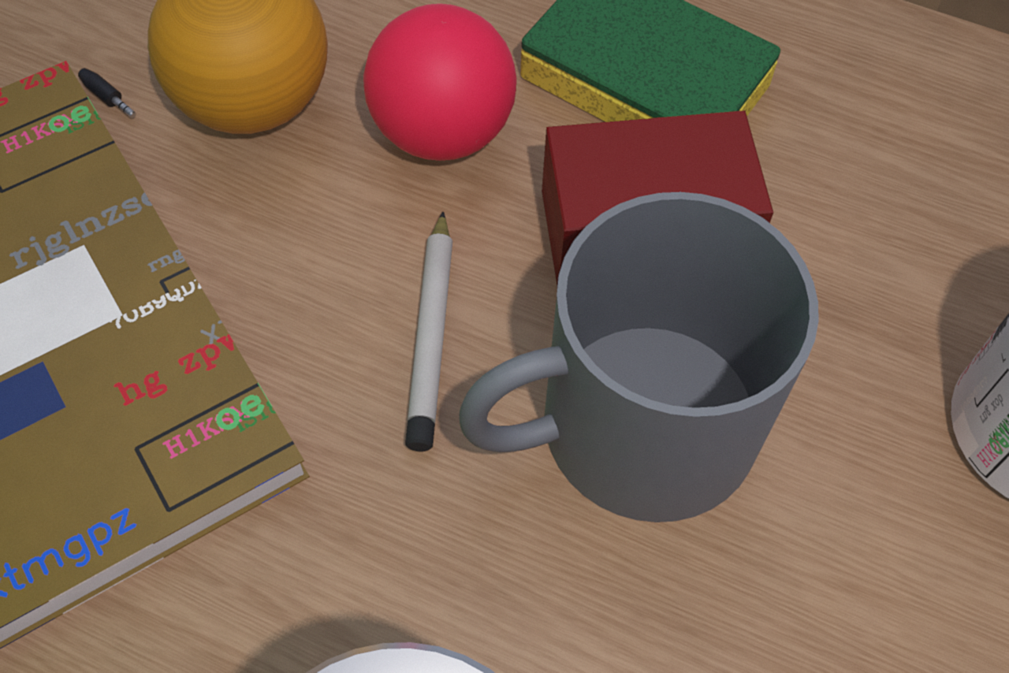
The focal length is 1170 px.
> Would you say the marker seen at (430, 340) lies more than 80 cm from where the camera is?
No.
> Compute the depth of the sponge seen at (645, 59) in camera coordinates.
53.0 cm.
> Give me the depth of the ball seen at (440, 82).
47.8 cm.
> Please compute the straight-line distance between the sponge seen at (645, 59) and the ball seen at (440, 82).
10.6 cm.
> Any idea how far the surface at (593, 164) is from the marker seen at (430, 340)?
9.7 cm.
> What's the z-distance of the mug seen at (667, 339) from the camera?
48.4 cm.
